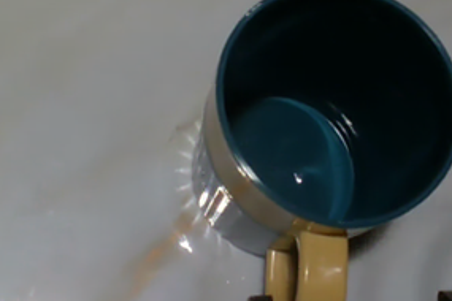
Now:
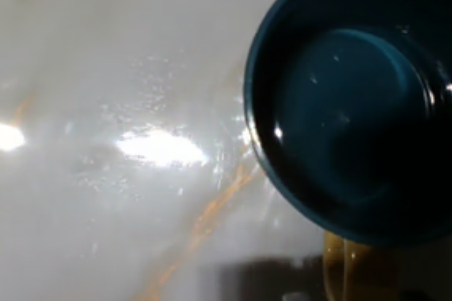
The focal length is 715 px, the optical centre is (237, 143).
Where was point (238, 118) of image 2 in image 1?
[182, 169]
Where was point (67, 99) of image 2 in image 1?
[18, 145]
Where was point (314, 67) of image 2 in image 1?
[252, 128]
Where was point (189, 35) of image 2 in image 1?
[139, 95]
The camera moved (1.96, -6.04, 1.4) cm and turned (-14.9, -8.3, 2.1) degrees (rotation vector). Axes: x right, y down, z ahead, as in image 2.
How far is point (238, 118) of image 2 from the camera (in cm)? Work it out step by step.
Same point in image 1: (182, 169)
Lens distortion: small
Corrected for the turn = (182, 169) rotated by (14.9, 8.3, -2.1) degrees = (284, -20)
Parallax in y = -20 - 118 = -138 px
Pixels from centre = -20 - 143 = -163 px
Depth = (focal length · move down - pixels from centre · move ahead) / parallax = (715 · (-6.04) - (-163) · 1.4) / (-138) = (-4318.6 - (-228.2)) / (-138) = -4090.4 / (-138) = 29.6 cm
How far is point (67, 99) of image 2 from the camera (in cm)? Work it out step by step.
Same point in image 1: (18, 145)
Lens distortion: small
Corrected for the turn = (18, 145) rotated by (14.9, 8.3, -2.1) degrees = (119, -36)
Parallax in y = -36 - 99 = -135 px
Pixels from centre = -36 - 143 = -179 px
Depth = (focal length · move down - pixels from centre · move ahead) / parallax = (715 · (-6.04) - (-179) · 1.4) / (-135) = (-4318.6 - (-250.6)) / (-135) = -4068 / (-135) = 30.1 cm
